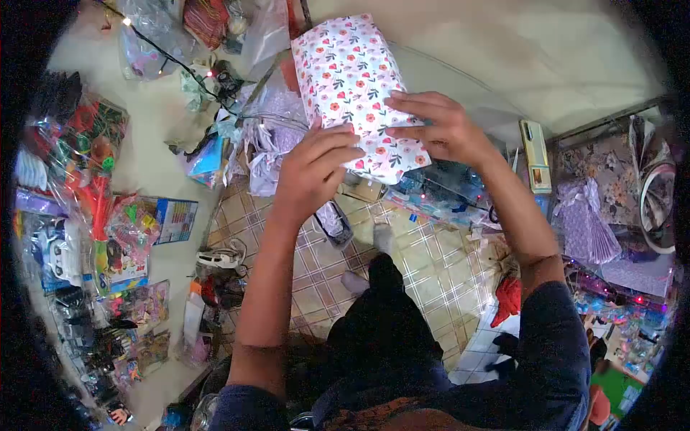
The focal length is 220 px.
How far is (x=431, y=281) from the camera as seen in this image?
4.097 ft

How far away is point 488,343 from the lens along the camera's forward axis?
1.252 m

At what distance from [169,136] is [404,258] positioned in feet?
4.540

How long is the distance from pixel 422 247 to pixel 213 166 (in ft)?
3.820

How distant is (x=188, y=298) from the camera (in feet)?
3.584

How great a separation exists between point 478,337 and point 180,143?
2125mm

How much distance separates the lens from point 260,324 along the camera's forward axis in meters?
0.300

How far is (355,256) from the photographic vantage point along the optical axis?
125.5cm

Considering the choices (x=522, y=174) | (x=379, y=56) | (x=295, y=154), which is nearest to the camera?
(x=295, y=154)

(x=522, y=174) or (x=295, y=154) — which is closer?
(x=295, y=154)

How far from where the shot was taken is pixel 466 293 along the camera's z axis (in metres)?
1.253

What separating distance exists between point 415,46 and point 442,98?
0.253 metres

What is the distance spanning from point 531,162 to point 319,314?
1292 mm

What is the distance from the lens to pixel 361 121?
29.7cm

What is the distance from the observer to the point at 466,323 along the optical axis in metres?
1.257

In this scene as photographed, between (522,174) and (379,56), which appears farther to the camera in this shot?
(522,174)

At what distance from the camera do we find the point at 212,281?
1134mm

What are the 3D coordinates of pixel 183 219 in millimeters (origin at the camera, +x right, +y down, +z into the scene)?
(-921, 41, 937)

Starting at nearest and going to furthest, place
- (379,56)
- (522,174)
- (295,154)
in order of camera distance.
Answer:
(295,154) < (379,56) < (522,174)

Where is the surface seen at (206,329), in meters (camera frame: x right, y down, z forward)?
(-0.976, 0.787, 1.075)

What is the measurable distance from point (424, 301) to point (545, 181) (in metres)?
1.107

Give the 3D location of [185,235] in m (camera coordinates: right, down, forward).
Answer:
(-0.970, 0.139, 1.002)
